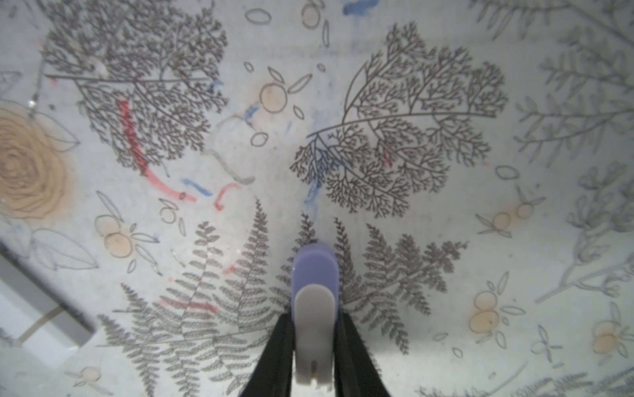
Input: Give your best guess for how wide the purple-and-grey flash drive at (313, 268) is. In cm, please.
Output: 1.7 centimetres or so.
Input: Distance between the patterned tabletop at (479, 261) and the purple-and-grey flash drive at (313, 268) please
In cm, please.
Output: Estimated: 6.8 centimetres.
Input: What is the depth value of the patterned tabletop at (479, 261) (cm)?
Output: 9.0 centimetres, roughly.
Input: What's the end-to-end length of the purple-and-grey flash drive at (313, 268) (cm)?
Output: 5.0 centimetres end to end.
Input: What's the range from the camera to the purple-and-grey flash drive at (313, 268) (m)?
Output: That's 0.084 metres.
